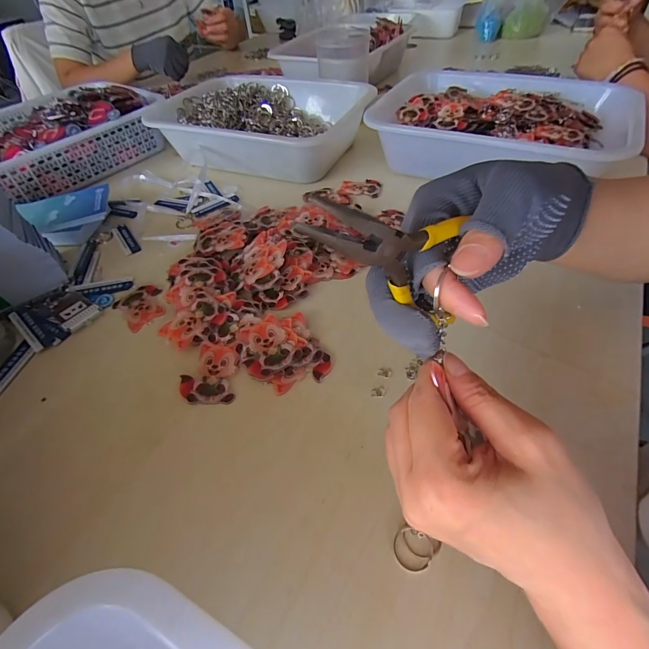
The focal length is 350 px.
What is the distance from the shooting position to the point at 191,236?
1.502 ft

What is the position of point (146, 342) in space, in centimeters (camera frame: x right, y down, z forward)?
(-17.8, 1.8, 35.2)

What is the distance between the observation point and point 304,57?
0.708 meters

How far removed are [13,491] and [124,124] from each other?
0.547 meters

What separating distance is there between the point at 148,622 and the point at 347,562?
0.392 ft

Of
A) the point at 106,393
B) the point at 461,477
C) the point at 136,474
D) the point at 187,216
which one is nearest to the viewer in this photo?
the point at 461,477

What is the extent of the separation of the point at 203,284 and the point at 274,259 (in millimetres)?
81

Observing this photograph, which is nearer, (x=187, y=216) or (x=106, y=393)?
(x=106, y=393)

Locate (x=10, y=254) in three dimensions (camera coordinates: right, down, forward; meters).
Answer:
(-0.329, -0.074, 0.368)

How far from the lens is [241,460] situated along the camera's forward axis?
27.2cm

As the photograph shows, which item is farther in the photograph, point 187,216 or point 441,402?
point 187,216

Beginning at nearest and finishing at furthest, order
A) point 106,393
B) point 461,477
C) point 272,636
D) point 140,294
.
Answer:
1. point 461,477
2. point 272,636
3. point 106,393
4. point 140,294

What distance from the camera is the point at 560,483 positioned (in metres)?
0.135

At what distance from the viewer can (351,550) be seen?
0.748 ft

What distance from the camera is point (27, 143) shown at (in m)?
0.522

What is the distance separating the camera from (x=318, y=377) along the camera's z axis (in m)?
0.311

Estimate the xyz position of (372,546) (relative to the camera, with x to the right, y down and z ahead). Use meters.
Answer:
(0.032, 0.145, 0.229)

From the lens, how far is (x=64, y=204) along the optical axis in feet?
1.598

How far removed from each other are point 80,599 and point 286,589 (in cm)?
11.1

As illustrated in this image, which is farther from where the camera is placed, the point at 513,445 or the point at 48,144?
the point at 48,144

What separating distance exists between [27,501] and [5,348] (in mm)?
169

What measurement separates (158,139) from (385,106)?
15.84 inches

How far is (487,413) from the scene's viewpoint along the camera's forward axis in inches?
6.27
